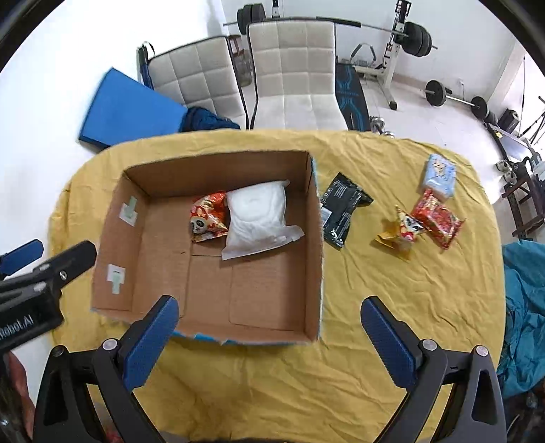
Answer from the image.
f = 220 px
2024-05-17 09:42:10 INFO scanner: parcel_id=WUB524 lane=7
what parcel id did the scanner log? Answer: WUB524
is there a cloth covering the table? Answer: yes, a yellow one
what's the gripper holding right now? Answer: nothing
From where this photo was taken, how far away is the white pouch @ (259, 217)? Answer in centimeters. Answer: 30.6 centimetres.
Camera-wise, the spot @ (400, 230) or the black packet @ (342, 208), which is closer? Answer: The spot @ (400, 230).
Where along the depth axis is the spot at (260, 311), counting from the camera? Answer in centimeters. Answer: 31.0 centimetres.
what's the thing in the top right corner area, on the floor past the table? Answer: it's a barbell with black weight plates.
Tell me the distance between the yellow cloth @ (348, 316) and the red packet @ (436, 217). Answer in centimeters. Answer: 24.8 centimetres.
